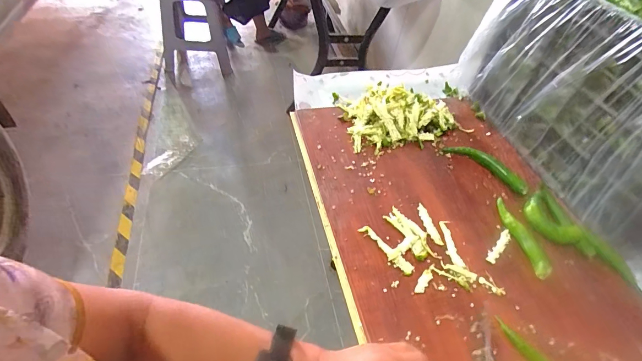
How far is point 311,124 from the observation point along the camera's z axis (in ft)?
2.07

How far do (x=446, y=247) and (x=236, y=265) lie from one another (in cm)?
90.9

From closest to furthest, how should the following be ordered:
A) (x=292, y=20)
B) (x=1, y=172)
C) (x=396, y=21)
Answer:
(x=1, y=172)
(x=396, y=21)
(x=292, y=20)

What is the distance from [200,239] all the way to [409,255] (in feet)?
3.29

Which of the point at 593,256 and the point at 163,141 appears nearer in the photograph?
the point at 593,256

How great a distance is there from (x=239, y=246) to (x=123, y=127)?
0.82 m

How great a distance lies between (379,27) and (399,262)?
1312mm

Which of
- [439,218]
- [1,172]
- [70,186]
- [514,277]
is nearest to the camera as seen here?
[514,277]

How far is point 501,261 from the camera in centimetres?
47.4

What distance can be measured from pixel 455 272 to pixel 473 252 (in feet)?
0.16

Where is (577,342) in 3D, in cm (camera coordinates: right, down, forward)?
(30.7, 19.3, 40.5)

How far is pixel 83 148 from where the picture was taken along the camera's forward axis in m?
1.47

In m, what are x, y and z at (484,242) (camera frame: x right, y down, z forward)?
(0.237, 0.091, 0.491)

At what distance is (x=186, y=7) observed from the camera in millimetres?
1795

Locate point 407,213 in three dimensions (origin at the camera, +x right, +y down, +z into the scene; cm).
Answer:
(13.1, 5.0, 51.2)

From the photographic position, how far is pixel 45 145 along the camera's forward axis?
4.628ft

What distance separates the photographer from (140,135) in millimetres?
1533

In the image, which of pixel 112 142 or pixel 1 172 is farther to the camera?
pixel 112 142

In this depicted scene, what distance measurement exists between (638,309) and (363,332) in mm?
359

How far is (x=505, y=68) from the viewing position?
61.7 cm

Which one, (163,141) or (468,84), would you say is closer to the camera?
(468,84)

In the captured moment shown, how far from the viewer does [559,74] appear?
53.0 cm

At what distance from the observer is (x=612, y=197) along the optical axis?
1.569ft
